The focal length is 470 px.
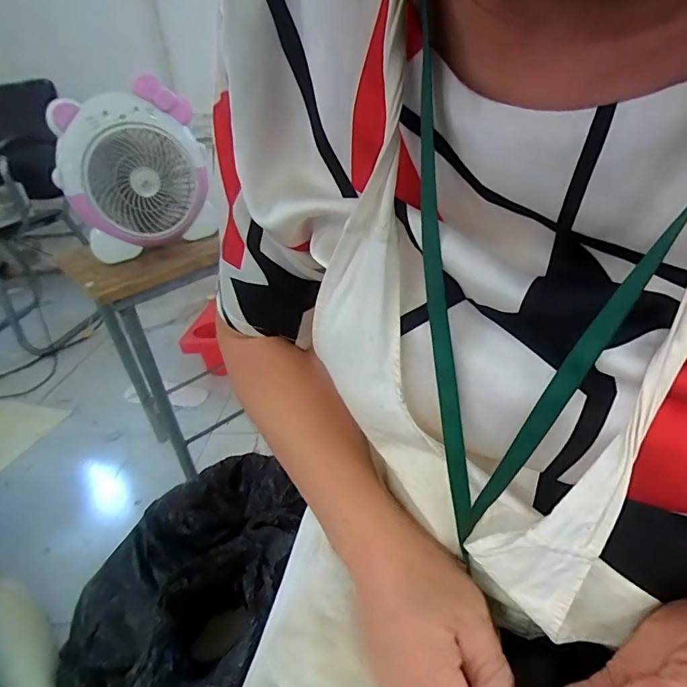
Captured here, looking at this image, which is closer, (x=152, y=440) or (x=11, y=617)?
(x=11, y=617)

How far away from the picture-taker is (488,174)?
0.584 ft

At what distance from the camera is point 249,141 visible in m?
0.228

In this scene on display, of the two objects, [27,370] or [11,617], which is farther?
[27,370]

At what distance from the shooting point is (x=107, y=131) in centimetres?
81.0

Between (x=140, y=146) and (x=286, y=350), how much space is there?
64.8 cm

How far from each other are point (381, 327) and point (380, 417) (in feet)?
0.202

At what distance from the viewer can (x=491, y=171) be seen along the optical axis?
17.7cm

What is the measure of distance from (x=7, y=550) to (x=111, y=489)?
295 mm

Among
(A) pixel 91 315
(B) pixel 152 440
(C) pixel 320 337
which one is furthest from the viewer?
(A) pixel 91 315

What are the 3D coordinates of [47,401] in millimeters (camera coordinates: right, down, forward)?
(-918, 180, 1452)

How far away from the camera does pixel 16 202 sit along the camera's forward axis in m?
1.529

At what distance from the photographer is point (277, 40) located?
21.4 centimetres

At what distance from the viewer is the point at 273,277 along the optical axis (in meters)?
0.315

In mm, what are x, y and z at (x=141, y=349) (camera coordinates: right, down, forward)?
(-365, 10, 847)

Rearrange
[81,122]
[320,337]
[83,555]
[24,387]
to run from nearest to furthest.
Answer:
1. [320,337]
2. [81,122]
3. [83,555]
4. [24,387]

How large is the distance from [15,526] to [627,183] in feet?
4.821

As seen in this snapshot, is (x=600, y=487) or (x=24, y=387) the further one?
(x=24, y=387)

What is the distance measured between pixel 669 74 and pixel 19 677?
49.55 inches

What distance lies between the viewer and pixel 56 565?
1.301 m

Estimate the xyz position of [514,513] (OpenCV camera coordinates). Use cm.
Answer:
(8.8, 8.8, 24.2)

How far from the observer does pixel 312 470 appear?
0.307 metres

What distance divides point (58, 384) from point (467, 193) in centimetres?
163.0
